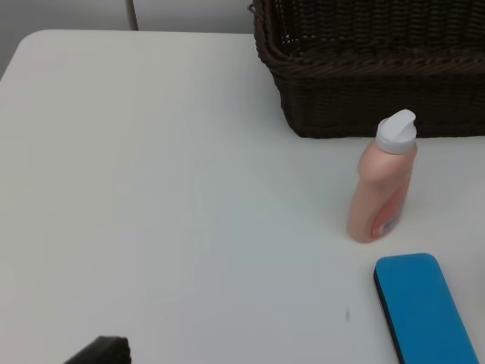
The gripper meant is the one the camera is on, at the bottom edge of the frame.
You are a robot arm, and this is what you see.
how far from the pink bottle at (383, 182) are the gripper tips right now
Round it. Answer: around 30 centimeters
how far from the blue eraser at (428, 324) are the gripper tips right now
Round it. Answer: around 31 centimeters
